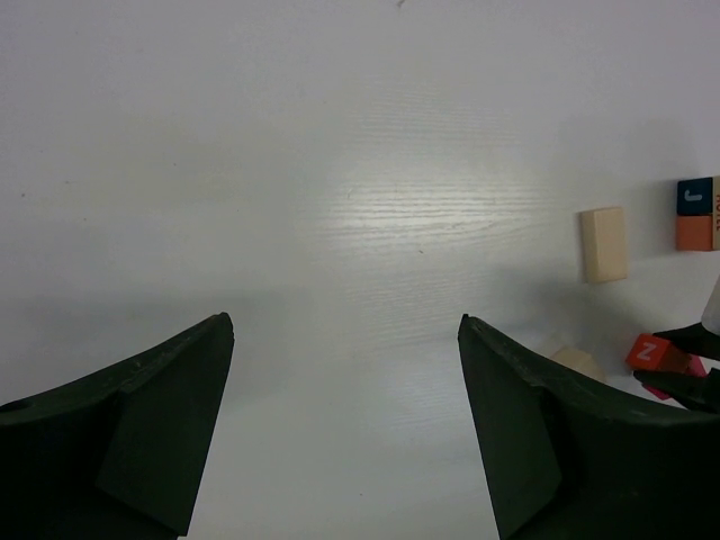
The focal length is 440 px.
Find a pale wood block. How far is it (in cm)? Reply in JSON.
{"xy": [603, 224], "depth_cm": 35.2}
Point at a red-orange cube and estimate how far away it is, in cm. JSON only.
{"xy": [654, 353], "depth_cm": 36.2}
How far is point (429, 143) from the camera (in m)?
0.326
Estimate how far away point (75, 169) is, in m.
0.275
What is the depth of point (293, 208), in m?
0.307
